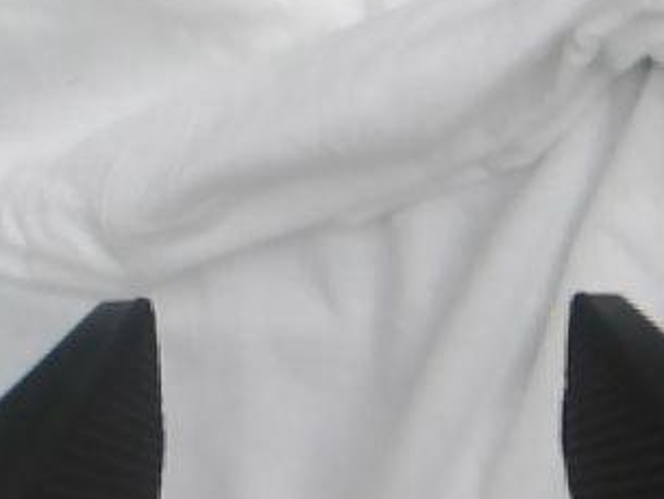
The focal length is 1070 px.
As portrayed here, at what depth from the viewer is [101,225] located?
0.910 feet

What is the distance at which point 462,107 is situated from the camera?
0.238 meters

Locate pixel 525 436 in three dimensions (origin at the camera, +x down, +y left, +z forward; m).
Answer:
(0.042, -0.044, 0.255)

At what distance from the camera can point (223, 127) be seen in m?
0.265

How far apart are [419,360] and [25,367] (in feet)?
0.343

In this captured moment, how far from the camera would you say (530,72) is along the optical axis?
0.235 metres

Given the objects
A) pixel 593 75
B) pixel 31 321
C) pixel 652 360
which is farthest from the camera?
pixel 31 321

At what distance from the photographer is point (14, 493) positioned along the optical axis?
0.277ft

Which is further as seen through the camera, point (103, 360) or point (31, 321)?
point (31, 321)

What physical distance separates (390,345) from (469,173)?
0.148ft

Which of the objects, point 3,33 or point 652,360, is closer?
point 652,360

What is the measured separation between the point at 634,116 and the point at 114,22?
129 mm

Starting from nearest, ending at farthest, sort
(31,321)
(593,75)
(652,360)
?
(652,360) → (593,75) → (31,321)

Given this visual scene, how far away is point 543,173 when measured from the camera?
0.819 ft

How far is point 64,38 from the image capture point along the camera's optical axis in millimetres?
271

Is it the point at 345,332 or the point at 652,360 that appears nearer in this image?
the point at 652,360

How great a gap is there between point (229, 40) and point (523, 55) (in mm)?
75

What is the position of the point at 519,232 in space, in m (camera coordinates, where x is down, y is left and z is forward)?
(-0.004, -0.044, 0.252)

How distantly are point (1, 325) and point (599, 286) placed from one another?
15.3cm

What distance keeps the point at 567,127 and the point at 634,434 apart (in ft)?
0.511

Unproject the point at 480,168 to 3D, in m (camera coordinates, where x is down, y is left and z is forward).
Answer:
(-0.019, -0.035, 0.253)

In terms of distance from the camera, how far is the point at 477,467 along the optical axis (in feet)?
0.842

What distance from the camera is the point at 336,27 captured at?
9.90 inches
